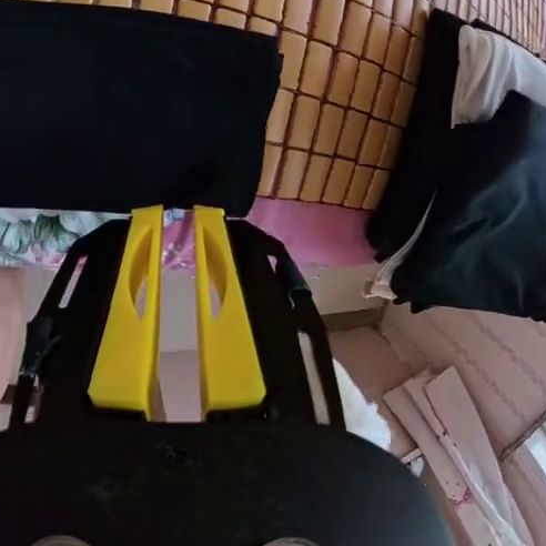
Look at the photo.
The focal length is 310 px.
Which is nearer to the camera, would you say: the point at [304, 110] or the point at [41, 115]?
The point at [41, 115].
Which of the point at [333, 218] and the point at [266, 323] is the camera farther from?
The point at [333, 218].
Say which is more distant from the camera: the point at [357, 154] or the point at [360, 16].
The point at [357, 154].
Estimate how far from the lens the point at [286, 223] is.
About 11.3 inches.
Distance of the point at [41, 115] relative to the point at [360, 16]?
About 10.0 inches.
Estimate how far the point at [266, 323] lies from the point at [304, 110] in the physical scene.
About 8.0 inches.
